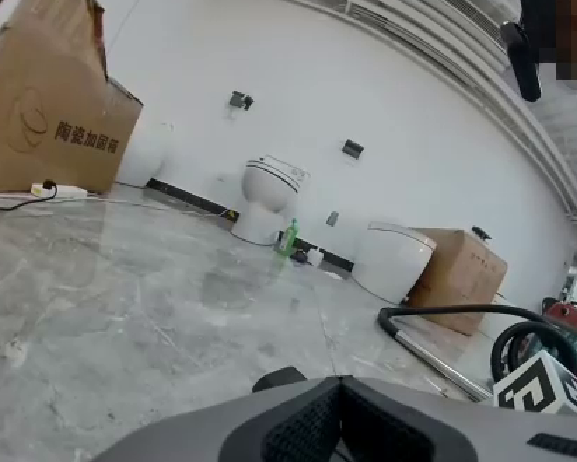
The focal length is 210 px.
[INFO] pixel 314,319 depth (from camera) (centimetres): 50.9
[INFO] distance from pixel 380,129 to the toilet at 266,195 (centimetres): 144.7
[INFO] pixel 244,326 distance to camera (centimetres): 36.6
